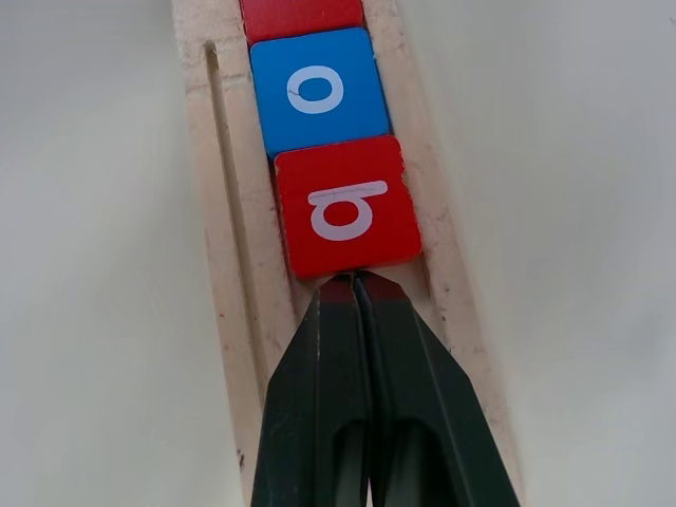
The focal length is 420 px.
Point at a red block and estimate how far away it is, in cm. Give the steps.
Pixel: (349, 216)
Opposite edges: (282, 217), (409, 196)
Apparent size = √((409 − 282)² + (217 − 196)²) = 129 px
Real size ≈ 2.9 cm
Distance from the camera = focal length × real size / apparent size = 420 × 2.9 / 129 = 9.4 cm
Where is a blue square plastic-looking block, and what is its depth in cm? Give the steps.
Pixel: (318, 83)
Opposite edges: (258, 101), (377, 77)
Apparent size = √((377 − 258)² + (101 − 77)²) = 121 px
Real size ≈ 3.0 cm
Distance from the camera = focal length × real size / apparent size = 420 × 3.0 / 121 = 10.4 cm
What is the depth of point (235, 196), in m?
0.105
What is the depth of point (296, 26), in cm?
10.6
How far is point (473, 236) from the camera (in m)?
0.110
